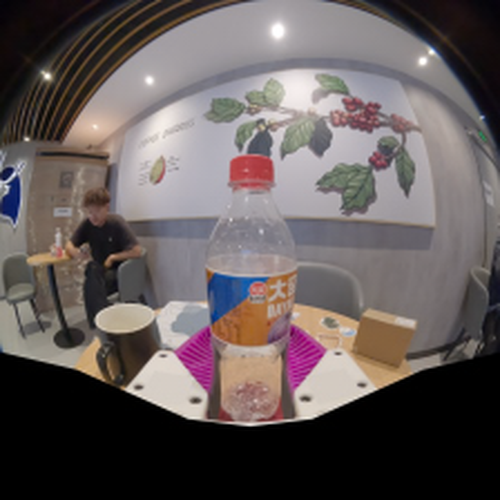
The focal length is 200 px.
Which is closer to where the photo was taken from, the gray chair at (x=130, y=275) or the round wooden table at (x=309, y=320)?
The round wooden table
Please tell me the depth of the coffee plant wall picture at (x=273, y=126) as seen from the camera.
111.0 centimetres
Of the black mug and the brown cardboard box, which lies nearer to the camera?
The black mug
